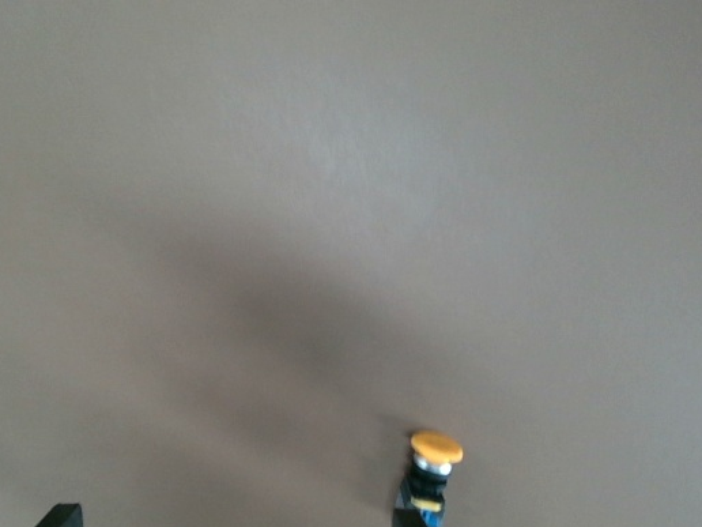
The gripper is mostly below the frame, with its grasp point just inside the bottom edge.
How far forward, along the gripper's axis, is the orange-capped button at x=436, y=470 from the tips of the jaws? Measure in centimeters.
Answer: 22.0
For alignment with the orange-capped button at x=436, y=470, what lateral step should the arm take? Measure in centimeters. Use signs: + is right.
Answer: 13.2
